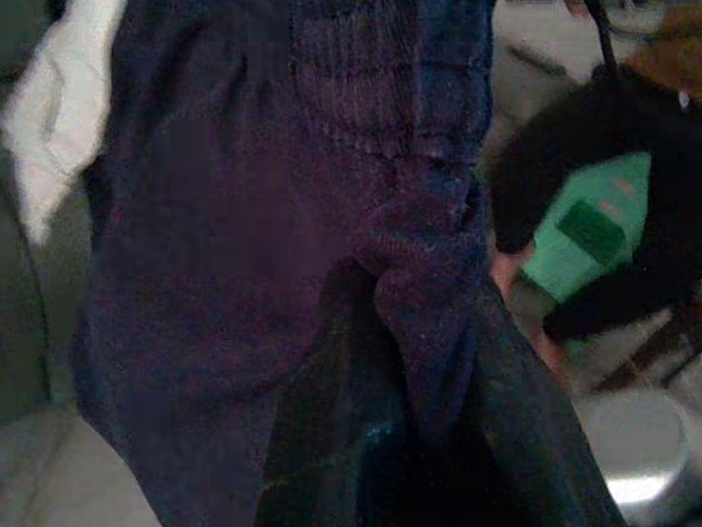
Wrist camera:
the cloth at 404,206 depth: 66 millimeters
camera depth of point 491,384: 60 millimeters
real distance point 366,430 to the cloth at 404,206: 29 millimeters
